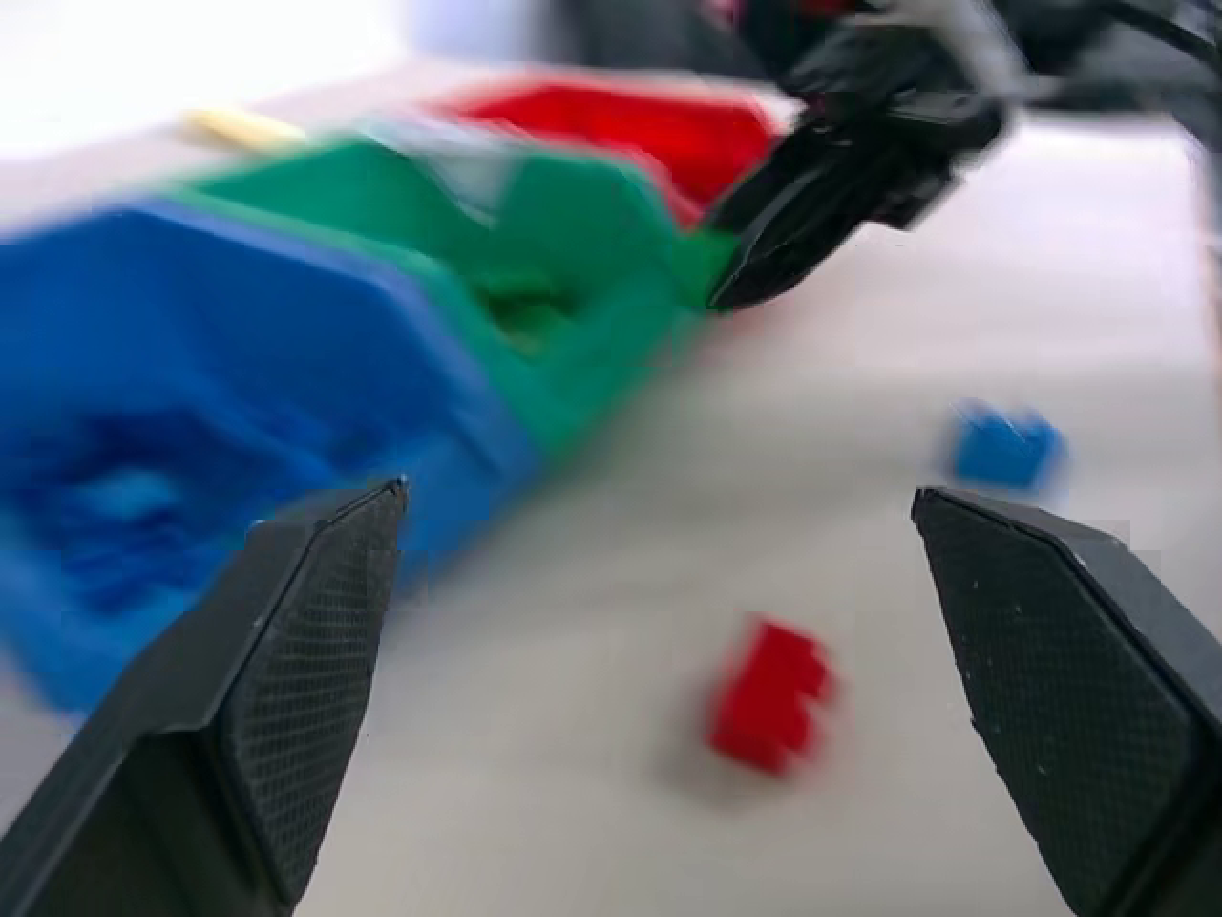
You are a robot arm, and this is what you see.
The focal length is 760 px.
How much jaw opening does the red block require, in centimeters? Roughly 2.3 centimetres
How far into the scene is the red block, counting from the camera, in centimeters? Roughly 18.1 centimetres
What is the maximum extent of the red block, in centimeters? Roughly 3.6 centimetres
